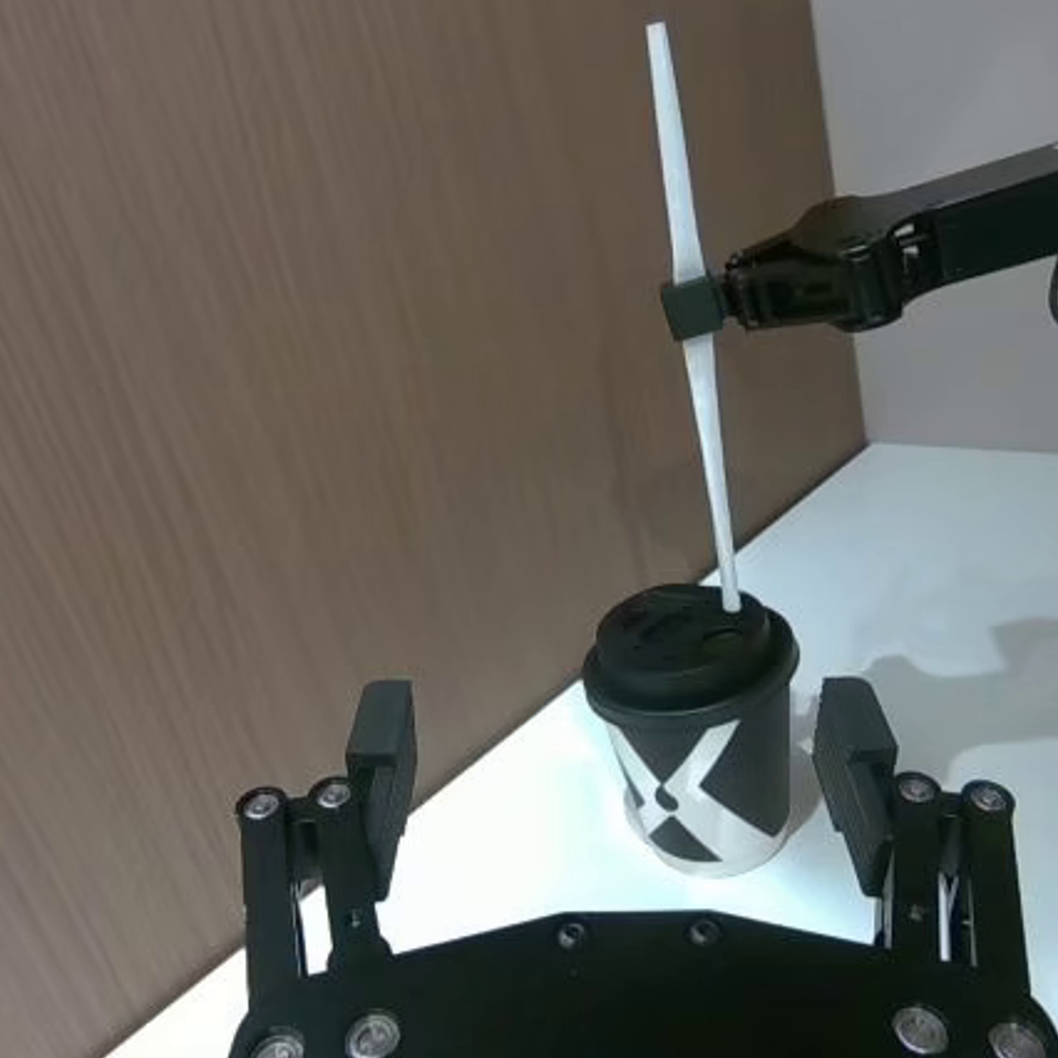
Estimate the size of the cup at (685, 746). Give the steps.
Actual size ≈ 12.3 cm
Edges: (678, 869), (696, 586)
Size in the image = √((696 - 678)² + (869 - 586)²) = 284 px
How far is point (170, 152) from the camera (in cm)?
38.5
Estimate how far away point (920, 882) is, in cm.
14.1
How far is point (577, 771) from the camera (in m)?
0.515
